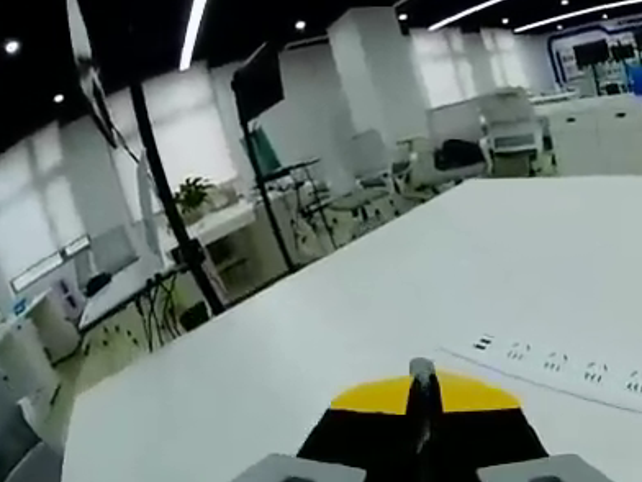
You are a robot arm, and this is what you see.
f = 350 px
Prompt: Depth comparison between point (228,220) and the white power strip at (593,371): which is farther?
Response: point (228,220)

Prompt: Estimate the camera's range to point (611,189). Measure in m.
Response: approx. 0.51 metres

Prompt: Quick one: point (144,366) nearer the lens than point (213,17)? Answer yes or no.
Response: yes

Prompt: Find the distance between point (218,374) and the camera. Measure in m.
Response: approx. 0.48 metres

